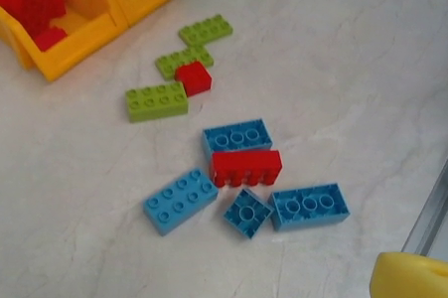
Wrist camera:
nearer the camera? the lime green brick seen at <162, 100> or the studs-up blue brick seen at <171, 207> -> studs-up blue brick
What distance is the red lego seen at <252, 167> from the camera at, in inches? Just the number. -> 14.0
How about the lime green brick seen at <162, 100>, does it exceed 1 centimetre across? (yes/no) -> yes
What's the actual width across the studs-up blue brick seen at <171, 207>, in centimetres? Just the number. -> 3.4
